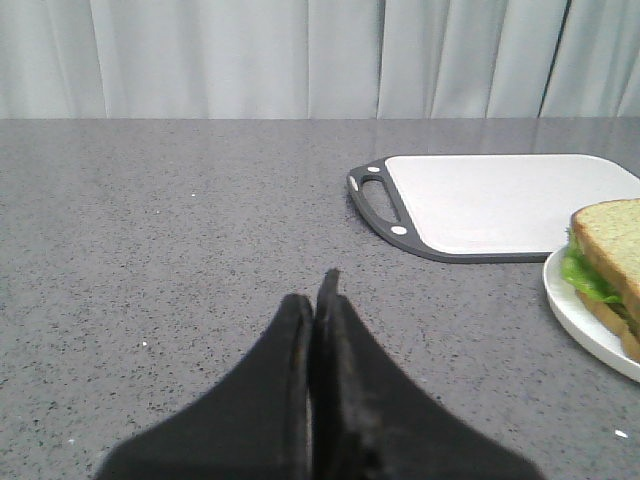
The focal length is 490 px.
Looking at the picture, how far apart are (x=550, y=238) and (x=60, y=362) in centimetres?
42.6

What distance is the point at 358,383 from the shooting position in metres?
0.078

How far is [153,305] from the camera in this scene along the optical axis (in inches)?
15.09

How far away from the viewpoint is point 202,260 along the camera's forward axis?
43.9 cm

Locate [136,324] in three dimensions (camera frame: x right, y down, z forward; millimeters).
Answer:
(-136, 79, 363)

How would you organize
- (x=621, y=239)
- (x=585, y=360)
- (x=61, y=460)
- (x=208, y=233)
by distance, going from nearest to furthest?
1. (x=61, y=460)
2. (x=585, y=360)
3. (x=621, y=239)
4. (x=208, y=233)

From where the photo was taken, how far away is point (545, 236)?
0.478 m

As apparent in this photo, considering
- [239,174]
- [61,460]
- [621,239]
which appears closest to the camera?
[61,460]

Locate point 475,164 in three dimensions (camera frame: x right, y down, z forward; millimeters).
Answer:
(199, -69, 635)

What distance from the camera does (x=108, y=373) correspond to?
1.055ft

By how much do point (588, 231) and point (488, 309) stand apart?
0.330ft

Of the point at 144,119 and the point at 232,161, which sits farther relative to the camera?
the point at 144,119

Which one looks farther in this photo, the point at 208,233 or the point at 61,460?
the point at 208,233

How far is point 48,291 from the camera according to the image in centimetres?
39.6

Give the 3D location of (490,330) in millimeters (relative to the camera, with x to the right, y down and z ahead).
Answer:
(126, 84, 367)

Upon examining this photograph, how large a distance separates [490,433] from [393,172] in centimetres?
36.0

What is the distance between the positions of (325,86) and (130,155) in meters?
0.316

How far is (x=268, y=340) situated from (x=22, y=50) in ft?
2.613

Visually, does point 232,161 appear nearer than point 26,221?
No

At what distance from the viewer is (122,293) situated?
395 mm

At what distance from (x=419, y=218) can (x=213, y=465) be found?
0.467m

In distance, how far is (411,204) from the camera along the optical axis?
1.746ft

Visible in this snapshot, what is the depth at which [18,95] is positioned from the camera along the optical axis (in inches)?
29.55
